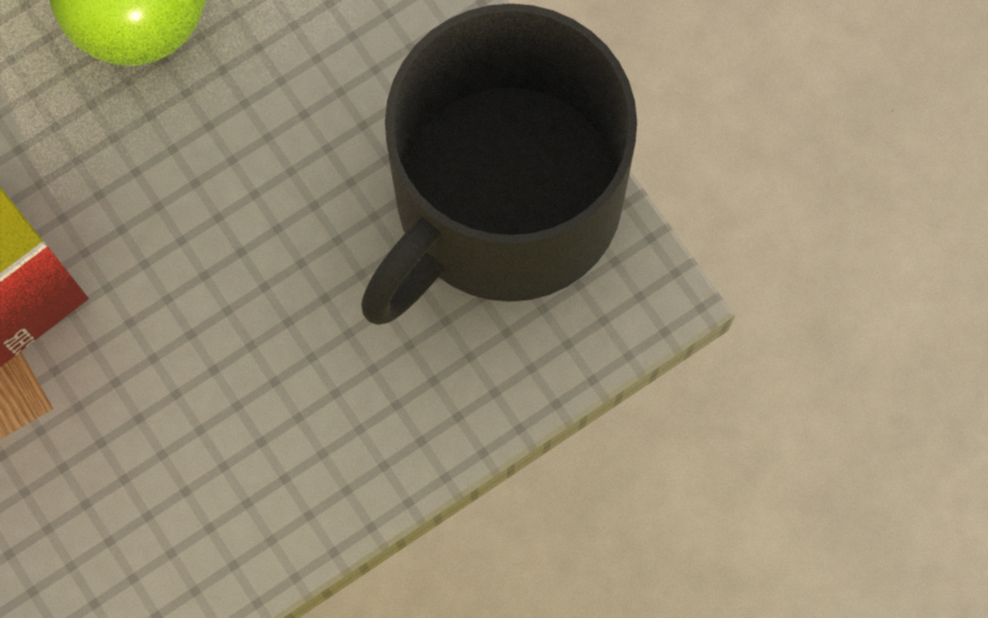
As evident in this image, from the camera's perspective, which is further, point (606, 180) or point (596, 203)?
point (606, 180)

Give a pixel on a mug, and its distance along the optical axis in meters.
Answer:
(503, 157), 0.807 meters

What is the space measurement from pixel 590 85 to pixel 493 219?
6.6 cm

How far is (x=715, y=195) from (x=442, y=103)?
77.5 centimetres

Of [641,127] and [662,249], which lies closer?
[662,249]

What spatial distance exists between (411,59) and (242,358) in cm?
14.0

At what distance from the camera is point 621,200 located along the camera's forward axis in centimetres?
76.1

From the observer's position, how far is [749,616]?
148.1cm

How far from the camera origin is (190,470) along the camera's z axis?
2.565ft

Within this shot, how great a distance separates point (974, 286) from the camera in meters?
1.54

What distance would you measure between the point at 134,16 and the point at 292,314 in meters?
0.13

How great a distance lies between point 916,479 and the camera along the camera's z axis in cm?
150.5

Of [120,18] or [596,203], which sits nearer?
[596,203]

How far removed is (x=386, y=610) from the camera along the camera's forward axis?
1.48 meters

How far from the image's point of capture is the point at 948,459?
4.948ft

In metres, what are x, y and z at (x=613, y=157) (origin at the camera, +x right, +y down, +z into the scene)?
(0.046, -0.058, 0.800)

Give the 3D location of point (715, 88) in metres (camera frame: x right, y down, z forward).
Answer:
(0.169, -0.168, 1.577)

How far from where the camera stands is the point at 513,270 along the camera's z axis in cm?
75.3
